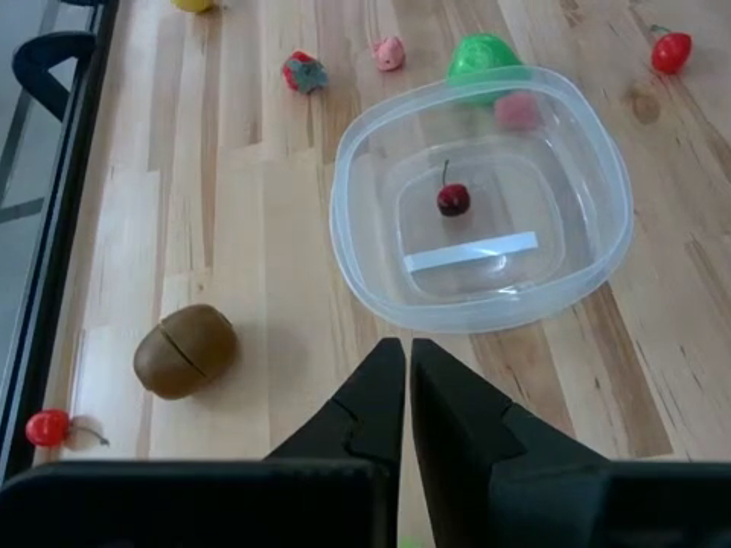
Question: distance camera pixel x=666, y=267
A. 135.6 cm
B. 29.4 cm
C. 63.1 cm
D. 291.3 cm
Answer: B

Question: Estimate depth: the tupperware at x=483, y=206.
A. 13.9 cm
B. 34.6 cm
C. 21.9 cm
D. 8.8 cm
Answer: B

Question: What's the depth of the kiwi at x=185, y=349 in this frame?
A. 14.0 cm
B. 29.9 cm
Answer: B

